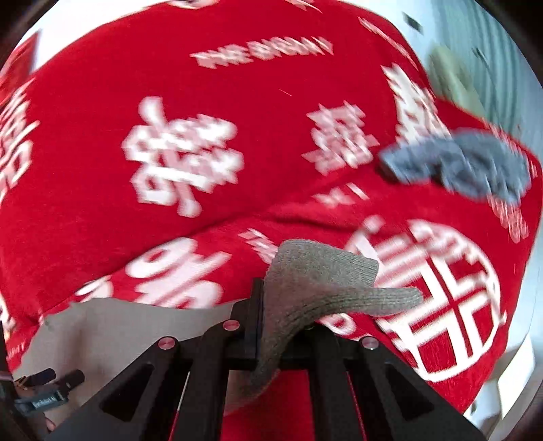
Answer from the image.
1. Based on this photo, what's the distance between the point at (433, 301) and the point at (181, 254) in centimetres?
39.7cm.
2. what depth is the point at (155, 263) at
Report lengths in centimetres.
33.0cm.
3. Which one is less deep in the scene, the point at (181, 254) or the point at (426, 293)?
The point at (426, 293).
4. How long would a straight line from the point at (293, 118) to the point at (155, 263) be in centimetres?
37.1cm.
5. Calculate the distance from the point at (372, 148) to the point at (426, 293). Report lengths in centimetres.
37.2cm.
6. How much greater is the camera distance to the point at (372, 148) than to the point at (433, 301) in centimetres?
24.8cm.
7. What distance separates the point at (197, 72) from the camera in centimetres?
26.9cm.
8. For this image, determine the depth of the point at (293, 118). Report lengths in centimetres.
36.1cm.
